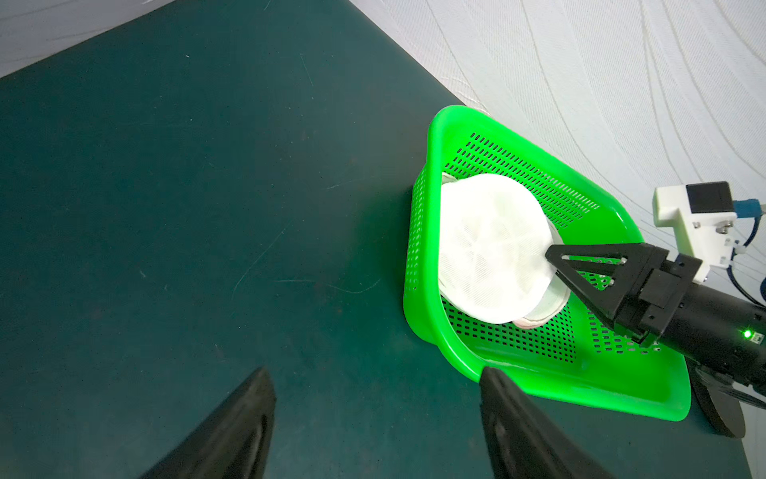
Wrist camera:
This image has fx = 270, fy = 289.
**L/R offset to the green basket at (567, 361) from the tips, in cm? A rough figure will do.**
Right: 25 centimeters.

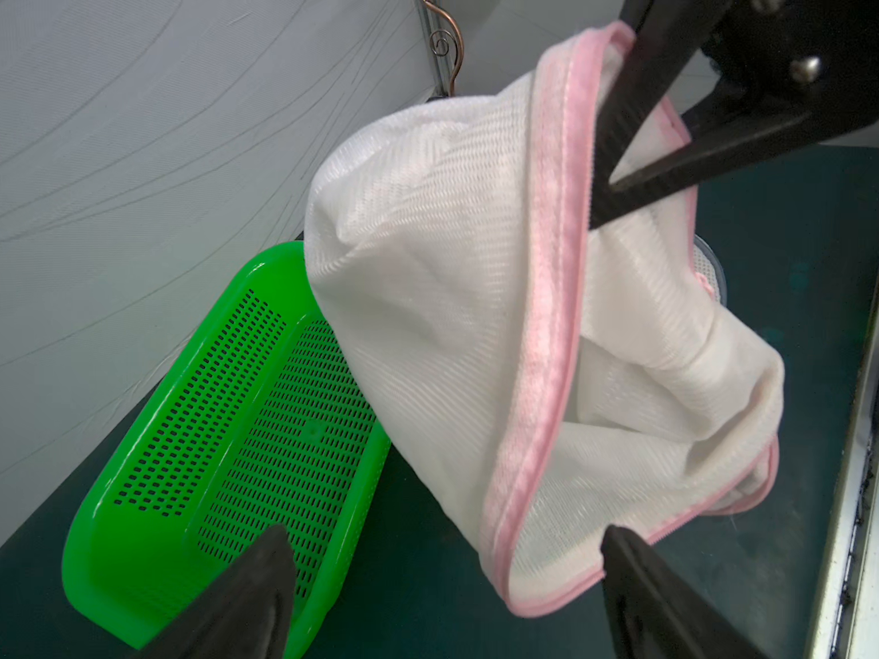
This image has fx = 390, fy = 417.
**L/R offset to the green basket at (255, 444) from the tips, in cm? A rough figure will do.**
Left: 22 centimeters.

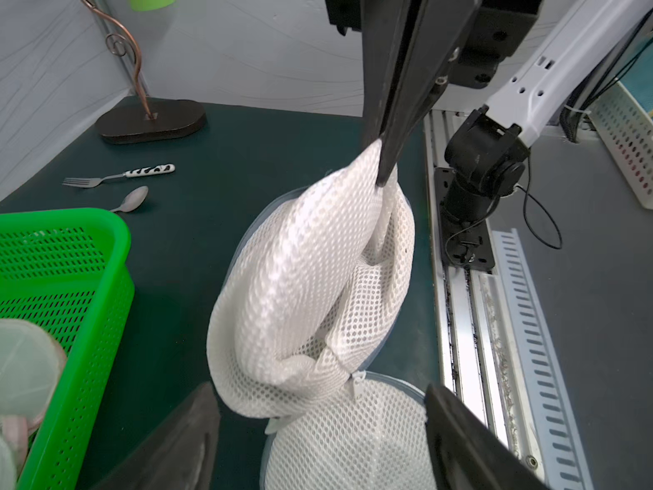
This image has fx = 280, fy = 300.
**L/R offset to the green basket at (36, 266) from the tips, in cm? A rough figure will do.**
Left: 36 centimeters.

